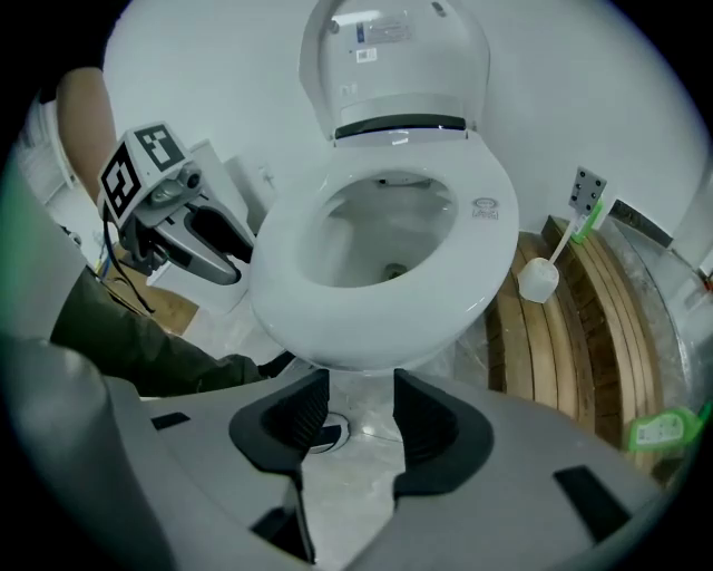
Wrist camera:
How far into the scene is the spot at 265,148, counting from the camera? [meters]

0.571

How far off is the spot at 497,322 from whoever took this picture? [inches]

16.7

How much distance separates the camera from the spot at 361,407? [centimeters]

47.2

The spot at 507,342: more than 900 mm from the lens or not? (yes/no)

no

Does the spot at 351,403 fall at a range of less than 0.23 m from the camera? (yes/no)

no

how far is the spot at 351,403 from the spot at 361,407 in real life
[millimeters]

36

